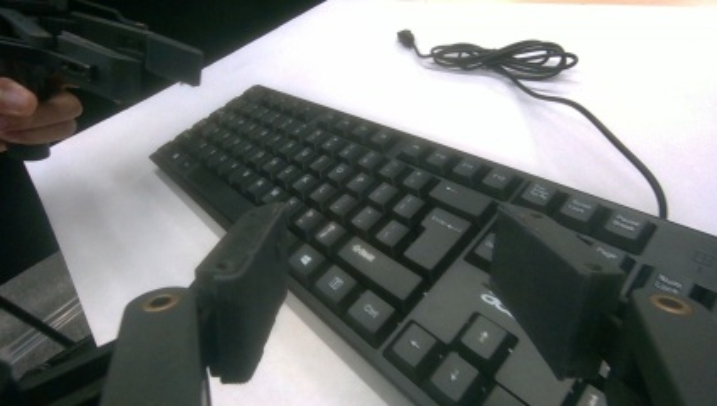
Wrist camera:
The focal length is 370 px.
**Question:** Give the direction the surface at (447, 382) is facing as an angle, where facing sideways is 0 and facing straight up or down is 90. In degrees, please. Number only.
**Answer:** 86

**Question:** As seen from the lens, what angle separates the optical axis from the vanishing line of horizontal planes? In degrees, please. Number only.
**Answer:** 42

